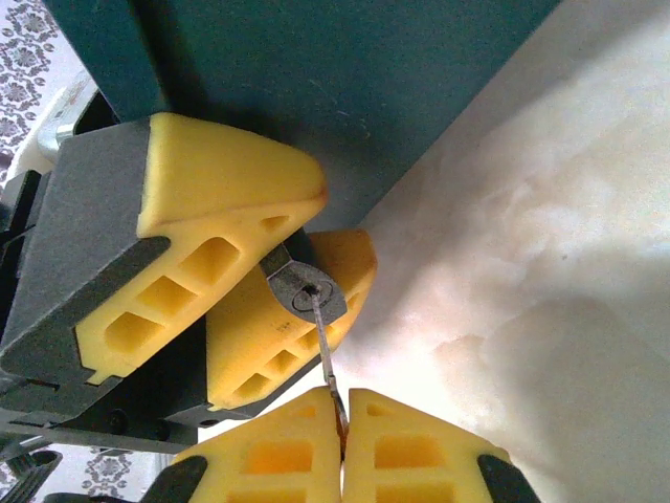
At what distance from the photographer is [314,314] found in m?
0.10

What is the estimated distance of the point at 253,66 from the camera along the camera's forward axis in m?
0.09

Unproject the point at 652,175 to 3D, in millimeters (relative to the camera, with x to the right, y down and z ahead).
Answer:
(62, -16, 79)

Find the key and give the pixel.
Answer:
[327, 367]

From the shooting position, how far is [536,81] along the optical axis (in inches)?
4.37

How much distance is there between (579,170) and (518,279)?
1.14 inches

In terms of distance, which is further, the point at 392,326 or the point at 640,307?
the point at 392,326

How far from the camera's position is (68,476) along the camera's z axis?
689 millimetres

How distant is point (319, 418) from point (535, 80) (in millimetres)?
103

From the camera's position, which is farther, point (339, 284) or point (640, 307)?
point (339, 284)

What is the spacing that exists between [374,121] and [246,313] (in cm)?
6.1

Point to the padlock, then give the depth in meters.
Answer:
(305, 292), 0.098 meters

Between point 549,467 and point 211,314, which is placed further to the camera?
point 211,314

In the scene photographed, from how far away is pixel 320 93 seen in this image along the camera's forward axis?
0.315ft

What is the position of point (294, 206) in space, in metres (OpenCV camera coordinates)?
(-0.008, -0.010, 0.087)

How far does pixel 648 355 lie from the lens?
73 mm

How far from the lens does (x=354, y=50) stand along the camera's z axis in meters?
0.09

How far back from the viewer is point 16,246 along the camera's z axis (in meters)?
0.10

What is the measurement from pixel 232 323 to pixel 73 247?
4.3 cm
